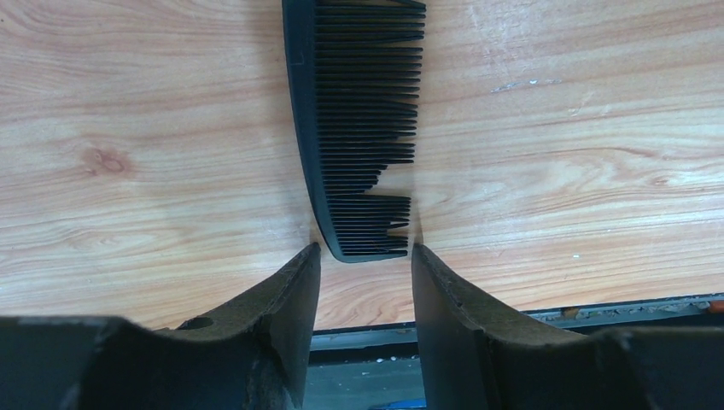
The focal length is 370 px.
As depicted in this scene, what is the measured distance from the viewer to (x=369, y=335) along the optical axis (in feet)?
0.661

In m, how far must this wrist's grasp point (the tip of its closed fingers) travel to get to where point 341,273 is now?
0.018

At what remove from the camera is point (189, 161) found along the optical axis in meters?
0.122

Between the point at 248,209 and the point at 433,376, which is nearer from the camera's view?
the point at 433,376

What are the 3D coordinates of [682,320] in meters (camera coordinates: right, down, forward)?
(0.165, 0.059, 0.192)

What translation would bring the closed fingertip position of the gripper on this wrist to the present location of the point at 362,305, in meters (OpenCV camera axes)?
(-0.002, 0.029, 0.027)

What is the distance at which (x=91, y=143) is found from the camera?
4.62 inches

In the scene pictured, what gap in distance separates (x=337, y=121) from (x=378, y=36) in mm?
27

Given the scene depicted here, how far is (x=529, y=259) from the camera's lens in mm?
153

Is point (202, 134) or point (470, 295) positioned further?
point (202, 134)

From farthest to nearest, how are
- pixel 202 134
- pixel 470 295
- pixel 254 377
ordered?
pixel 202 134 > pixel 470 295 > pixel 254 377

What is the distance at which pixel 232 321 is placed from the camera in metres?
0.073

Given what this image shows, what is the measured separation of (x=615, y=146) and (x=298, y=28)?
0.102m

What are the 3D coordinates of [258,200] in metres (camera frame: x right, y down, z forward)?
(-0.040, -0.003, 0.133)

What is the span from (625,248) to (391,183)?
0.101 meters

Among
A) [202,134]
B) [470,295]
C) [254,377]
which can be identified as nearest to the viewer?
[254,377]

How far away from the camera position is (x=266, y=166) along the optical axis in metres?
0.123

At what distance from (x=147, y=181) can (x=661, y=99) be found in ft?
0.540

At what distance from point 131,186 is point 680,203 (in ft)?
0.645

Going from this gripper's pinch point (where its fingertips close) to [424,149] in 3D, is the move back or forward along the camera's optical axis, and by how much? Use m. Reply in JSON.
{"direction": "back", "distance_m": 0.032}

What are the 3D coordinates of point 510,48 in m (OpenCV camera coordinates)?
(0.037, -0.042, 0.096)

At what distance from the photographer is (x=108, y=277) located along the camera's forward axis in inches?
6.48

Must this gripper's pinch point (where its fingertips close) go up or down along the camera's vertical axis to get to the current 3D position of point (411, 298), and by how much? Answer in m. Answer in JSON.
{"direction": "down", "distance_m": 0.025}

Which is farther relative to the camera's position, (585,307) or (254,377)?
(585,307)

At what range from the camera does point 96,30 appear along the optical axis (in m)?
0.094

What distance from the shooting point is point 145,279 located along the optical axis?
6.52 inches

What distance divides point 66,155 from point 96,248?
4.8 cm
